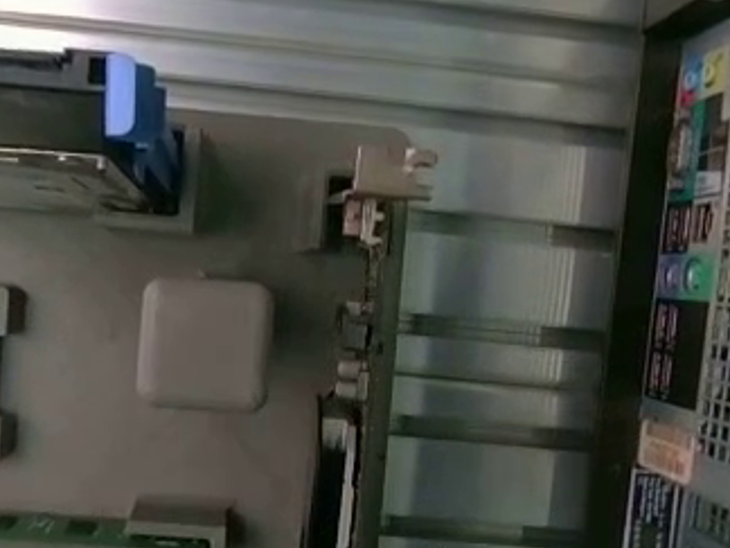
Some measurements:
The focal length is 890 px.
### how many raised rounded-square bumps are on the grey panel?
just one

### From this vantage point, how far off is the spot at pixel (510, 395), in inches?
Roughly 14.0 inches.

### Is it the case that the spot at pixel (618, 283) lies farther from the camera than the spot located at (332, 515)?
Yes.

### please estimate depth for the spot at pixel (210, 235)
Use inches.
Roughly 13.0 inches.

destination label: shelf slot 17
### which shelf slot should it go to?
it should go to shelf slot 17.

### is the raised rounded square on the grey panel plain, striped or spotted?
plain

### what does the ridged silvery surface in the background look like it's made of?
metal, maybe aluminum

